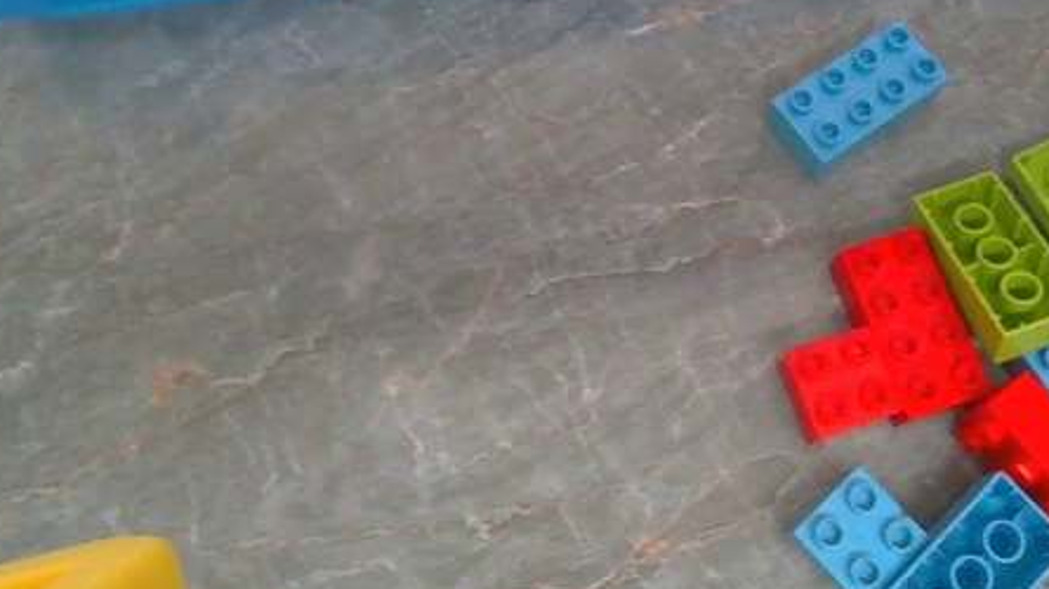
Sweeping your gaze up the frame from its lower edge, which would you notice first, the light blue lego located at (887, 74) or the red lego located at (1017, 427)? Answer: The red lego.
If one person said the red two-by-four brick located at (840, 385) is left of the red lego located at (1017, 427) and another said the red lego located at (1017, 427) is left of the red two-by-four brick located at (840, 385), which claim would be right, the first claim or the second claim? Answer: The first claim.
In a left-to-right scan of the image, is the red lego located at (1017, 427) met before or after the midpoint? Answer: After.
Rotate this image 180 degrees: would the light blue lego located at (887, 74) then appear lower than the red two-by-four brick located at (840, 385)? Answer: Yes.
